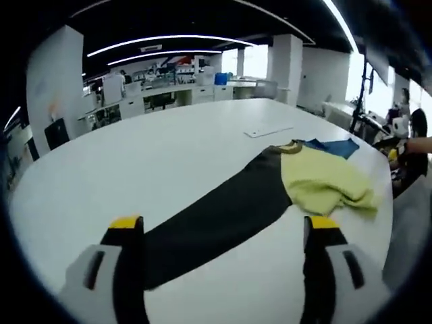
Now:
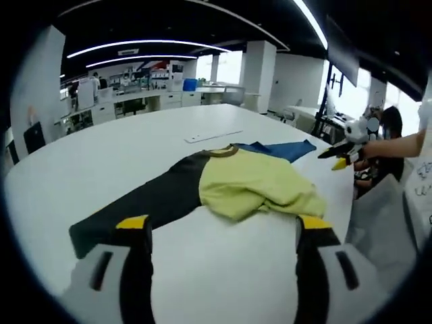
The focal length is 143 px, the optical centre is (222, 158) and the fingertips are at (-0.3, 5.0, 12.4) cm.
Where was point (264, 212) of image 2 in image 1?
[340, 207]
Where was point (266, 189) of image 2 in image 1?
[342, 185]
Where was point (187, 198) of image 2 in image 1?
[277, 197]
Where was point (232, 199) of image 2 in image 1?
[316, 196]
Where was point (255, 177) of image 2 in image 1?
[329, 174]
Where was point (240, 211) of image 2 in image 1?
[328, 208]
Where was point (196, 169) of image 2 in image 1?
[273, 165]
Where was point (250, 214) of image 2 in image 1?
[332, 210]
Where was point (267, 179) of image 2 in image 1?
[339, 176]
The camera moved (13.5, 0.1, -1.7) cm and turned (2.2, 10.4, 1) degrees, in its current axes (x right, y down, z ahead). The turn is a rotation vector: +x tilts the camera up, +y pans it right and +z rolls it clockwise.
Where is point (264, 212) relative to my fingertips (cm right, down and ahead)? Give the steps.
Match in image 1: (340, 207)
Lens distortion: too large to triangulate
Estimated depth ≈ 27.9 cm
Right of the camera ≈ 9.1 cm
Down from the camera ≈ 11.6 cm
From the fingertips = (right, down, depth) - fingertips = (9.1, 11.6, 27.9) - (-0.3, 5.0, 12.4) = (9.4, 6.6, 15.5) cm
Would the fingertips close on that exact spot? no
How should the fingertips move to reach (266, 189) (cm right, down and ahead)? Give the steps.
Match in image 1: (342, 185)
Lens distortion: too large to triangulate
Estimated depth ≈ 29.1 cm
Right of the camera ≈ 9.5 cm
Down from the camera ≈ 6.7 cm
From the fingertips = (right, down, depth) - fingertips = (9.5, 6.7, 29.1) - (-0.3, 5.0, 12.4) = (9.8, 1.7, 16.7) cm
Would the fingertips close on that exact spot? no
